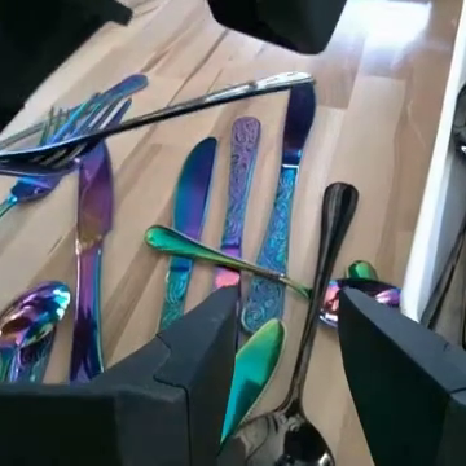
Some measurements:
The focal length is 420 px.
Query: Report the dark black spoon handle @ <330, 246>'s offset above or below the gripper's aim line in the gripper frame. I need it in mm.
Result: down 25
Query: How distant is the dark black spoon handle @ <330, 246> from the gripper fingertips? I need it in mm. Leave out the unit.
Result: 117
